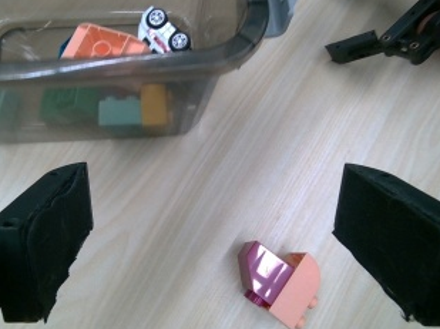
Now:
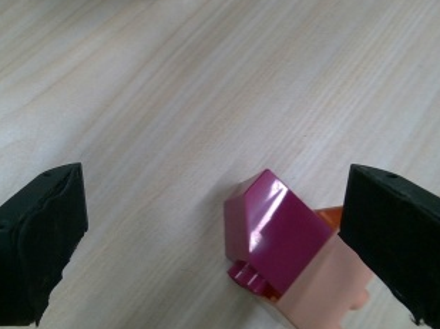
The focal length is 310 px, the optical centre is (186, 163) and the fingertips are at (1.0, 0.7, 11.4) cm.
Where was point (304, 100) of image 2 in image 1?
[277, 186]
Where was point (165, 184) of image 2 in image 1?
[204, 248]
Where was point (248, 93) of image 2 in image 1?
[244, 186]
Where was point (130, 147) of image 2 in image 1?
[181, 229]
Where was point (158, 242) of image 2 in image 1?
[204, 281]
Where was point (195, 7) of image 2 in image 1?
[205, 137]
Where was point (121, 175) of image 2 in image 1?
[178, 247]
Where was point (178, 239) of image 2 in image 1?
[215, 279]
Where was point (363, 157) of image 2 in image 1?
[317, 216]
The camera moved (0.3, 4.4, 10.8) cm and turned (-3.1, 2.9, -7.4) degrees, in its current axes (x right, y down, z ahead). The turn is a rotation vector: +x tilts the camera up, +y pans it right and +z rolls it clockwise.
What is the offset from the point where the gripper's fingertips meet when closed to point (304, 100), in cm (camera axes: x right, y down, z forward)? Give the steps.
In image 1: (277, 186)
Lens distortion: small
Corrected for the turn = (277, 186) rotated by (3.1, -2.9, 7.4) degrees = (257, 179)
Shift in y = 179 − 100 = 79 px
Pixels from centre = 179 − 163 = 16 px
Depth = (focal length × move down − pixels from centre × move ahead) ÷ shift = (310 × 4.4 − 16 × 10.8) ÷ 79 = (1364 − 172.8) ÷ 79 = 1191.2 ÷ 79 = 15.1 cm
Right of the camera = (x − centre x) × depth ÷ focal length = (304 − 186) × 15.1 ÷ 310 = 5.7 cm
Down from the camera = (y − centre y) × depth ÷ focal length = (100 − 163) × 15.1 ÷ 310 = -3.1 cm
From the fingertips = (right, down, depth) − fingertips = (5.7, -3.1, 15.1) − (1.0, 0.7, 11.4) = (4.7, -3.8, 3.7) cm
Between the fingers? no
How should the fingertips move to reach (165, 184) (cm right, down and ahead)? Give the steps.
In image 1: (204, 248)
Lens distortion: small
Corrected for the turn = (204, 248) rotated by (3.1, -2.9, 7.4) degrees = (178, 231)
Shift in y = 231 − 184 = 47 px
Pixels from centre = 231 − 163 = 68 px
Depth = (focal length × move down − pixels from centre × move ahead) ÷ shift = (310 × 4.4 − 68 × 10.8) ÷ 47 = (1364 − 734.4) ÷ 47 = 629.6 ÷ 47 = 13.4 cm
Right of the camera = (x − centre x) × depth ÷ focal length = (165 − 186) × 13.4 ÷ 310 = -0.9 cm
Down from the camera = (y − centre y) × depth ÷ focal length = (184 − 163) × 13.4 ÷ 310 = 0.9 cm
From the fingertips = (right, down, depth) − fingertips = (-0.9, 0.9, 13.4) − (1.0, 0.7, 11.4) = (-1.9, 0.2, 2.0) cm
Between the fingers? no
